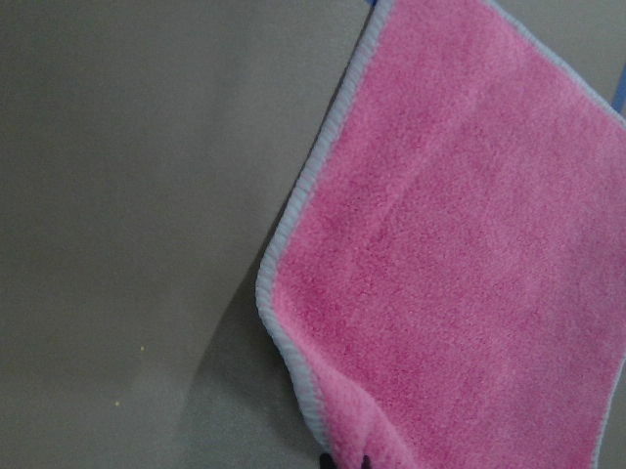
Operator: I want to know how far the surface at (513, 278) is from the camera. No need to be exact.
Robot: It's about 23 centimetres away.
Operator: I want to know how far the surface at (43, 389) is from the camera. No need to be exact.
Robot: It's about 15 centimetres away.
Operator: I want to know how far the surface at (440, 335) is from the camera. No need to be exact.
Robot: It's about 21 centimetres away.
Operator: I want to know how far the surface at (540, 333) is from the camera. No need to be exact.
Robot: It's about 24 centimetres away.
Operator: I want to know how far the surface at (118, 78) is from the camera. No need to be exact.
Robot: It's about 15 centimetres away.
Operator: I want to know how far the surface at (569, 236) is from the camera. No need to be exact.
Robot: It's about 24 centimetres away.
